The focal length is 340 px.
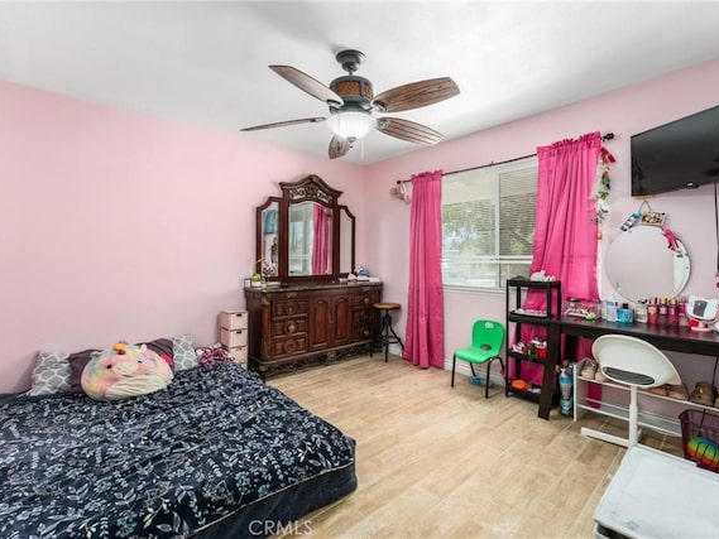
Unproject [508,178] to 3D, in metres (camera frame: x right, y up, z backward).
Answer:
(1.50, 0.92, -3.47)

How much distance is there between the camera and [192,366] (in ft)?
10.2

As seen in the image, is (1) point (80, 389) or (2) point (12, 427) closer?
(2) point (12, 427)

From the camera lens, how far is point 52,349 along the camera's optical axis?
281cm

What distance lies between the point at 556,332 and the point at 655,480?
1.74m

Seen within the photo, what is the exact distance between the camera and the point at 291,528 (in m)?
1.68

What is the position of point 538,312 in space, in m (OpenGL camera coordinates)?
(1.60, -0.38, -3.08)

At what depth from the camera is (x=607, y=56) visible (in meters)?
2.25

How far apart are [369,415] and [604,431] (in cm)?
176

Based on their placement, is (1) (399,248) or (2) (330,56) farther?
(1) (399,248)

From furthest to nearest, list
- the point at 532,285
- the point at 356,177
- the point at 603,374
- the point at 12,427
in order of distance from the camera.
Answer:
1. the point at 356,177
2. the point at 532,285
3. the point at 603,374
4. the point at 12,427

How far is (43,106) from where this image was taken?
274cm

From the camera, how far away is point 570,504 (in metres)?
1.82

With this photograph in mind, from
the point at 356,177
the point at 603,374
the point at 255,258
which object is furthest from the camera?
the point at 356,177

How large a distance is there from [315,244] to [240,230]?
938mm

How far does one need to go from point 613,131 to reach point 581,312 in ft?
4.81

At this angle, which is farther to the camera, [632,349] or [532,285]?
[532,285]

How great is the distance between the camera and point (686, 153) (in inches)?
87.8

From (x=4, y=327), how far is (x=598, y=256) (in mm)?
4717

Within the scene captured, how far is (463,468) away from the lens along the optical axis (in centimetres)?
214

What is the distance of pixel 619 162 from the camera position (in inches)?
108

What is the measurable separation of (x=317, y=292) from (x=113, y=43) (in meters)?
2.71

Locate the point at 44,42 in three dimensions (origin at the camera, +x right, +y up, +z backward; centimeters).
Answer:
(-194, 140, -212)
